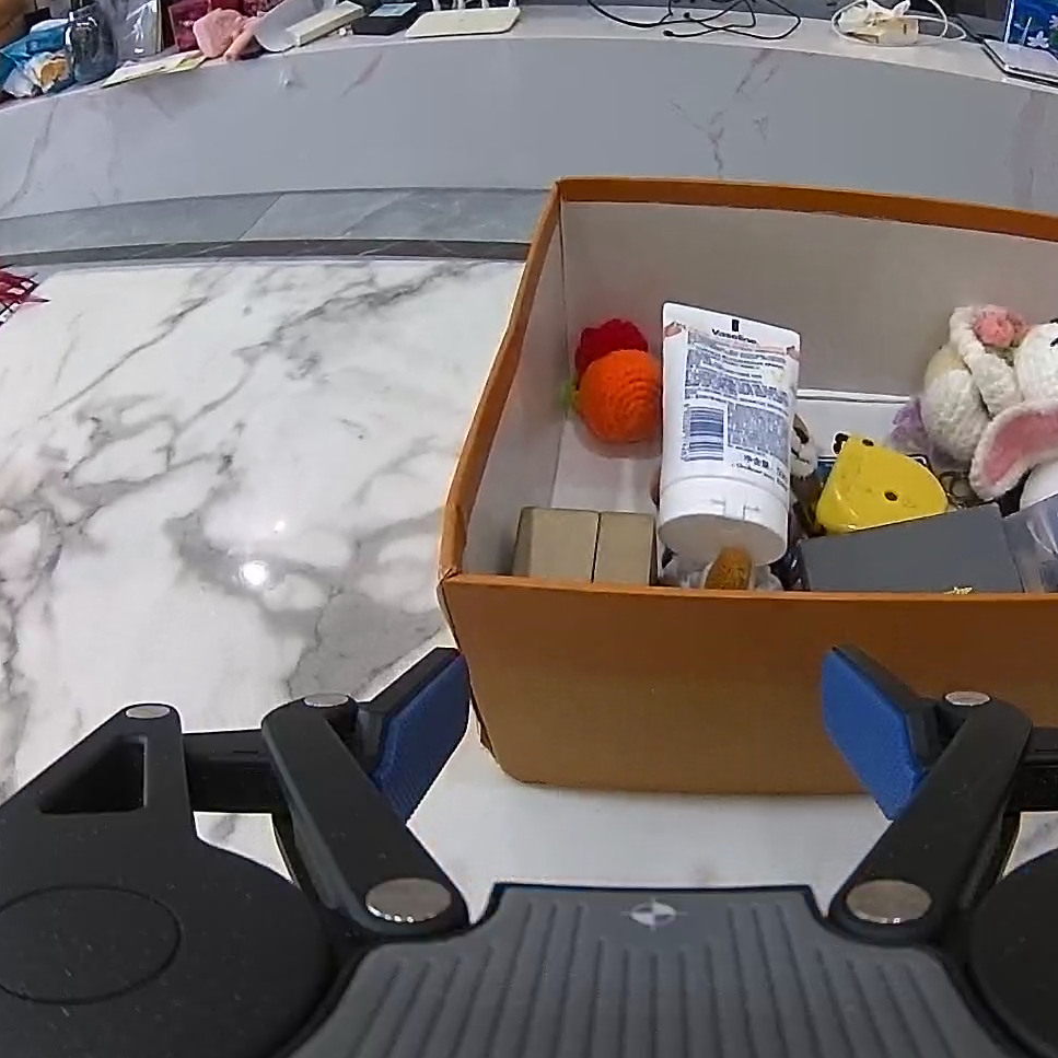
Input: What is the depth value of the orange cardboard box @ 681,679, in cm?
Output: Approximately 20.6 cm.
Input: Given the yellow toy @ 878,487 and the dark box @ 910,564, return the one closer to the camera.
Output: The dark box is closer to the camera.
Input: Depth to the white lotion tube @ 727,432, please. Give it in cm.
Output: The white lotion tube @ 727,432 sits about 27.3 cm away.
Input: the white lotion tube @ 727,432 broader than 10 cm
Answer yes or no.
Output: No.
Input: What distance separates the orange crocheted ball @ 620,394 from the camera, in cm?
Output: Roughly 35.5 cm from the viewpoint.
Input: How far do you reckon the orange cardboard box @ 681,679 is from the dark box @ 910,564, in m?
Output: 0.100 m
